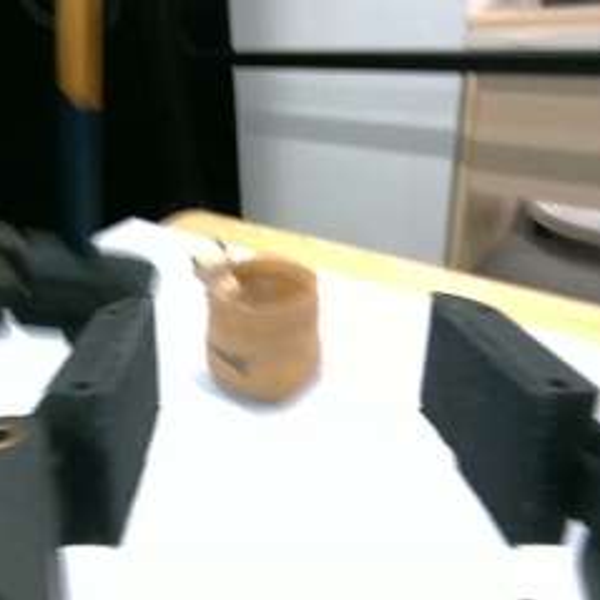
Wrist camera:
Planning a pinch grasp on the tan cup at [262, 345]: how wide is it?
Something like 7.0 centimetres.
